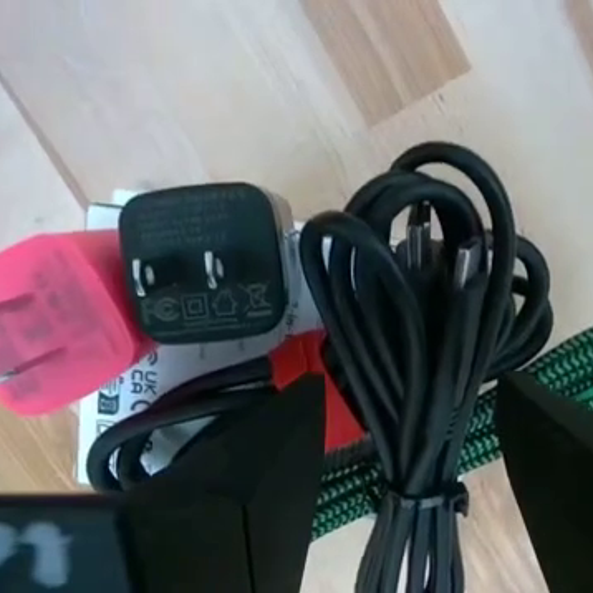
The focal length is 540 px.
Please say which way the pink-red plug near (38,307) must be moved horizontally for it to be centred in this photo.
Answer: right
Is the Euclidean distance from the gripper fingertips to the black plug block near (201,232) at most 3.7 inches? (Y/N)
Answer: Y
